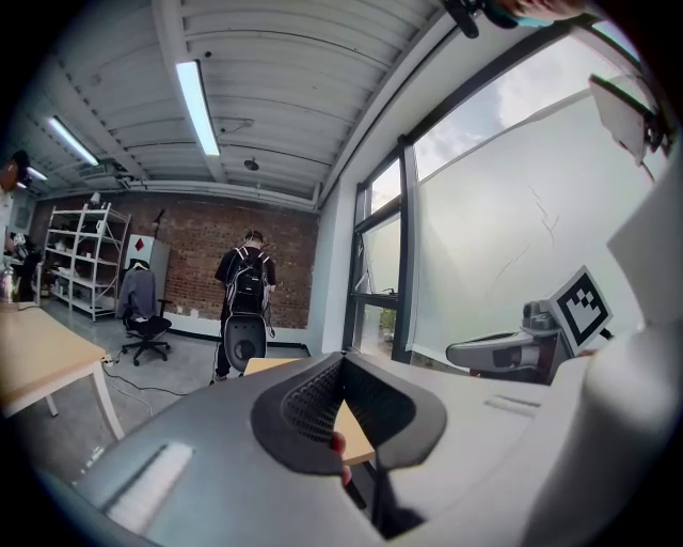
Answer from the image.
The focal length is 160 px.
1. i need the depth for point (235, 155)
1.90 metres
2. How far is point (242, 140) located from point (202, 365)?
3.02 metres
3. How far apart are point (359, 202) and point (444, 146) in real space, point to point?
1.28 metres
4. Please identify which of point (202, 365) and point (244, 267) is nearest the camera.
point (244, 267)
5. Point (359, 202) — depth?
2.08 metres
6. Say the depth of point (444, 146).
0.92 metres
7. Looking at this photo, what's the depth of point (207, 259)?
2.33 metres
